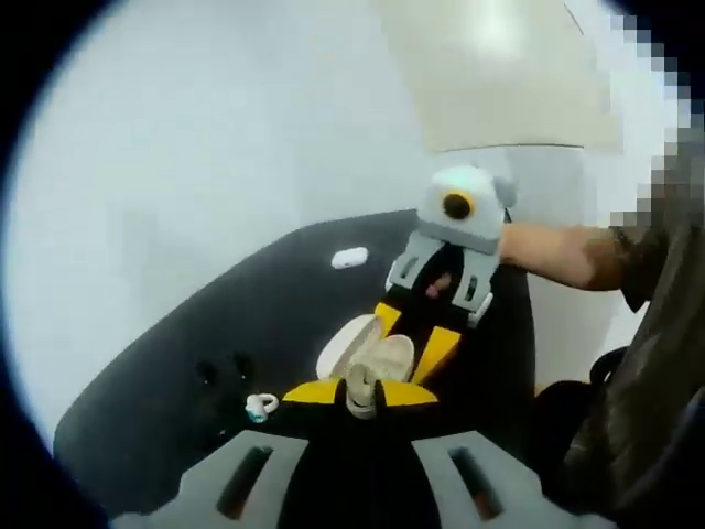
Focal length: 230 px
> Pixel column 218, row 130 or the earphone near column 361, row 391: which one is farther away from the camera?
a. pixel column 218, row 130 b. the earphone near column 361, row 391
a
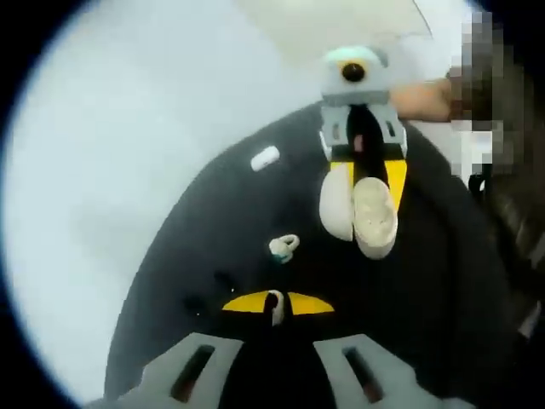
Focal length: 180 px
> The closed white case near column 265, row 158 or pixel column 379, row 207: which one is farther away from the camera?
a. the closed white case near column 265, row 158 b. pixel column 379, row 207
a
